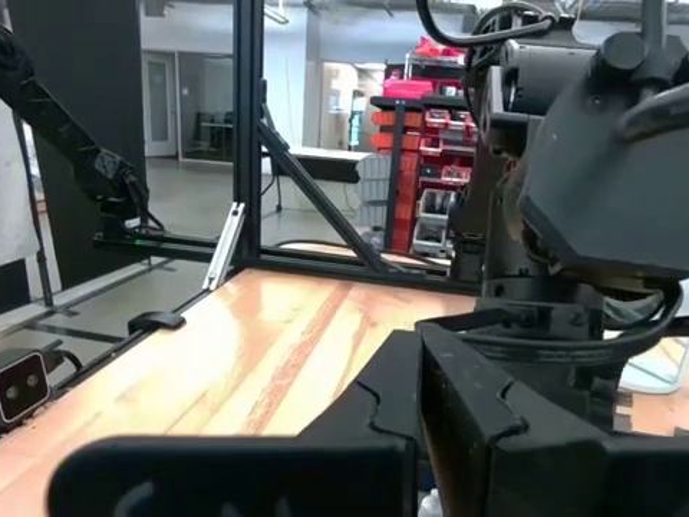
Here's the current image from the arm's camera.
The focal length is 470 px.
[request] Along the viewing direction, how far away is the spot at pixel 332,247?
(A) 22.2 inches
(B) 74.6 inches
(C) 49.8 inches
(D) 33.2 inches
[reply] (D)
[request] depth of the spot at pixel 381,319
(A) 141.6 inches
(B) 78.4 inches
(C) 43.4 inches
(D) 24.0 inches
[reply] (D)
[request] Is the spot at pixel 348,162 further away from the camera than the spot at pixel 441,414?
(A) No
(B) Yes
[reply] (B)
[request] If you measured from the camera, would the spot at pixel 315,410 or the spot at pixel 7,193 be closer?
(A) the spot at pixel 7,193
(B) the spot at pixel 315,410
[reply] (B)
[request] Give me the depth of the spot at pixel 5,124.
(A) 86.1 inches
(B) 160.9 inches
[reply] (A)
